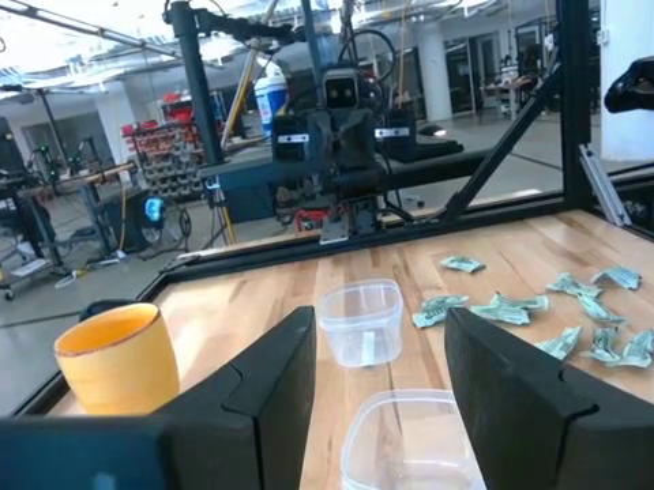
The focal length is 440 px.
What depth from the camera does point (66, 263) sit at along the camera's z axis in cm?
401.0

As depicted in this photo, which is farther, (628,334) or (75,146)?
(75,146)

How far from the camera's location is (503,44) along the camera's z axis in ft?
13.677

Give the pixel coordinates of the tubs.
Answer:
[360,320]

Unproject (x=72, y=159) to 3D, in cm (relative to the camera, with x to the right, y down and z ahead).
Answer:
(-252.6, -84.7, 445.4)

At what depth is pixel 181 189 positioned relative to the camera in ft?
14.326

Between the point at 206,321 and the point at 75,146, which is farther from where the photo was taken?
the point at 75,146

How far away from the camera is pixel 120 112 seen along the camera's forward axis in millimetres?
4553

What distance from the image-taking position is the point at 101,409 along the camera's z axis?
0.376 m

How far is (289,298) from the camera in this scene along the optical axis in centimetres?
65.2

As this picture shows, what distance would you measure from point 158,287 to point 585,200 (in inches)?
30.16

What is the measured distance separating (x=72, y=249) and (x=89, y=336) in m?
4.486

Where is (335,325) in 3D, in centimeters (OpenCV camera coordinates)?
(0.9, 8.4, 45.5)

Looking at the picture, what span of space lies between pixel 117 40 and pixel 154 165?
124.5 cm

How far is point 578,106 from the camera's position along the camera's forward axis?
0.714 meters

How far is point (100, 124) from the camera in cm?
452.1

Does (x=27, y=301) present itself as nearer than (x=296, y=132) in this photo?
No

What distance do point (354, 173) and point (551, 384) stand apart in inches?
26.40
